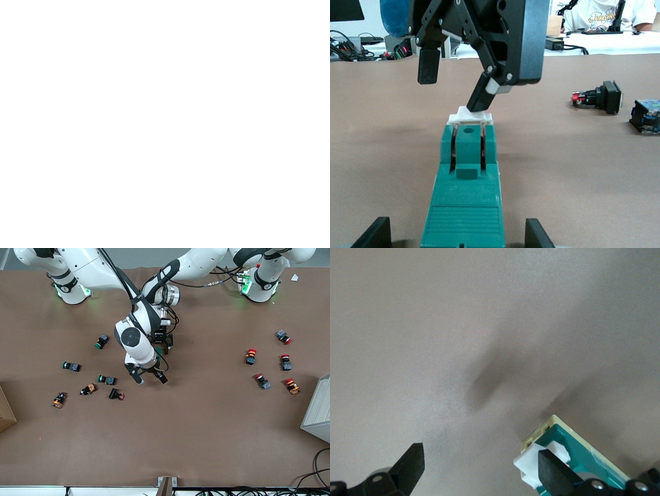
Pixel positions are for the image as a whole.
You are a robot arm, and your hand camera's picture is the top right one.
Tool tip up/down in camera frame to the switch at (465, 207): up
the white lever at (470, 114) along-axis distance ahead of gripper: 0.053 m
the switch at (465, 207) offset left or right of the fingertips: 0.007 m right
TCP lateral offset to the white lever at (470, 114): 0.009 m right
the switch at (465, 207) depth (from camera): 0.131 m
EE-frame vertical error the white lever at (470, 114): 0.085 m up
